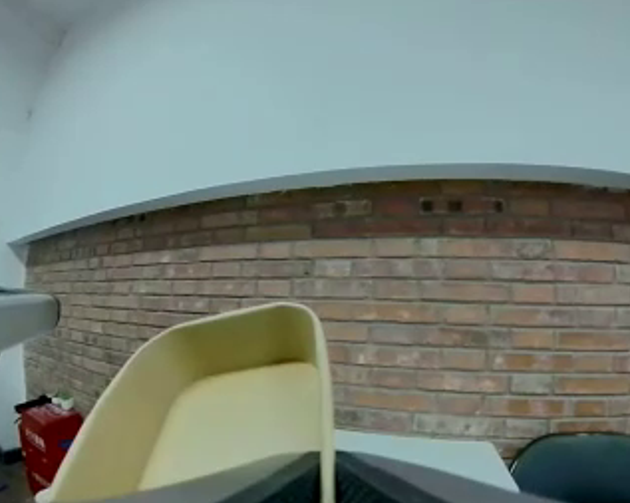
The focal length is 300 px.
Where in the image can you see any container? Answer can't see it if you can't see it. <209, 408>
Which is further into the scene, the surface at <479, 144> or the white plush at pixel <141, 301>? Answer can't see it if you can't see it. can't see it
